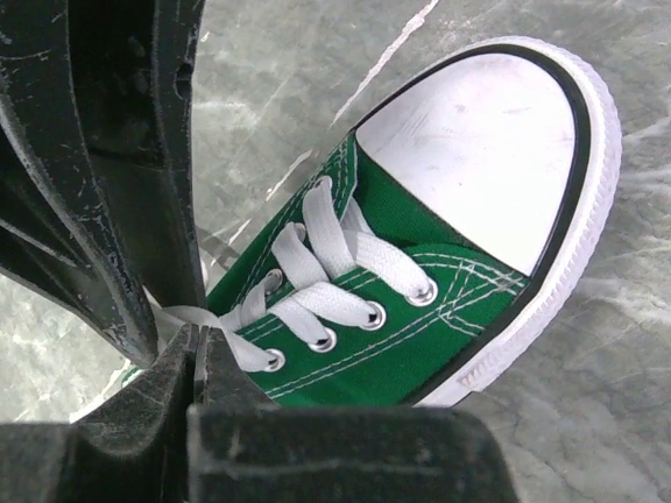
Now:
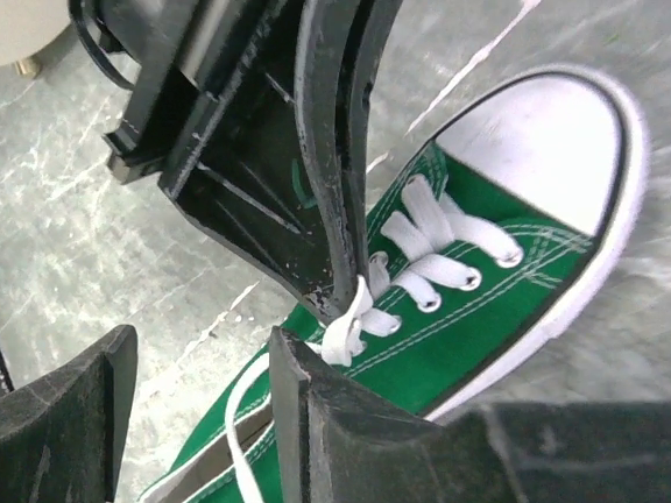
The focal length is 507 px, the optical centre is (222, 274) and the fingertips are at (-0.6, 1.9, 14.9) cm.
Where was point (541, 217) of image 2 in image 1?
[462, 246]
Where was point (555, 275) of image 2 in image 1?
[476, 320]
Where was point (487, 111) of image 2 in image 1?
[416, 98]
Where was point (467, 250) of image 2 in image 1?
[369, 281]
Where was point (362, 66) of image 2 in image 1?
[166, 45]
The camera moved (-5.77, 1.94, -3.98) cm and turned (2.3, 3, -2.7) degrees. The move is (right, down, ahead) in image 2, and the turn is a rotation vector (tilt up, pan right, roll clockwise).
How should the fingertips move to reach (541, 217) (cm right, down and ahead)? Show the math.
In image 1: (462, 246)
Lens distortion: small
With the camera's turn undone = (462, 246) rotated by (-2.3, -3, 2.7) degrees = (431, 277)
Shift in x = 431 - 541 = -110 px
Pixels from centre = 431 - 222 = 209 px
Depth = (focal length * move right - pixels from centre * move ahead) / shift = (507 * (-5.77) - 209 * (-3.98)) / (-110) = (-2925.39 - (-831.82)) / (-110) = -2093.57 / (-110) = 19.0 cm
Right of the camera = (x - centre x) * depth / focal length = (541 - 222) * 19.0 / 507 = 12.0 cm
Down from the camera = (y - centre y) * depth / focal length = (217 - 274) * 19.0 / 507 = -2.1 cm
From the fingertips = (right, down, depth) - fingertips = (12.0, -2.1, 19.0) - (-0.6, 1.9, 14.9) = (12.6, -4.0, 4.1) cm
Between the fingers? no
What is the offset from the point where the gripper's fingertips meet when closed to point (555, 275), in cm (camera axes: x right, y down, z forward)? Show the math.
In image 1: (476, 320)
Lens distortion: small
With the camera's turn undone = (476, 320) rotated by (-2.3, -3, 2.7) degrees = (442, 350)
Shift in x = 442 - 555 = -113 px
Pixels from centre = 442 - 222 = 220 px
Depth = (focal length * move right - pixels from centre * move ahead) / shift = (507 * (-5.77) - 220 * (-3.98)) / (-113) = (-2925.39 - (-875.6)) / (-113) = -2049.79 / (-113) = 18.1 cm
Right of the camera = (x - centre x) * depth / focal length = (555 - 222) * 18.1 / 507 = 11.9 cm
Down from the camera = (y - centre y) * depth / focal length = (275 - 274) * 18.1 / 507 = 0.0 cm
From the fingertips = (right, down, depth) - fingertips = (11.9, 0.0, 18.1) - (-0.6, 1.9, 14.9) = (12.5, -1.9, 3.2) cm
Between the fingers? no
